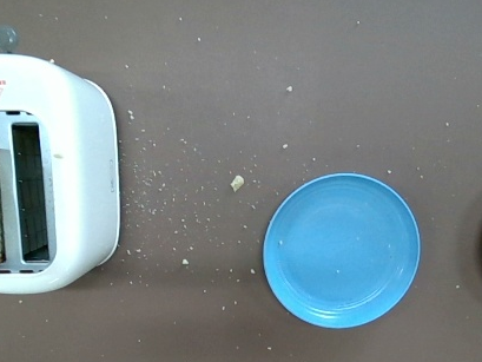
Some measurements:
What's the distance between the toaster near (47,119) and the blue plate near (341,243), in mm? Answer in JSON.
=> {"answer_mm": 372}
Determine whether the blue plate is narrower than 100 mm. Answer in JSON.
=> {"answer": false}
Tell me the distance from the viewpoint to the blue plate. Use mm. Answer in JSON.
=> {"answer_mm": 589}
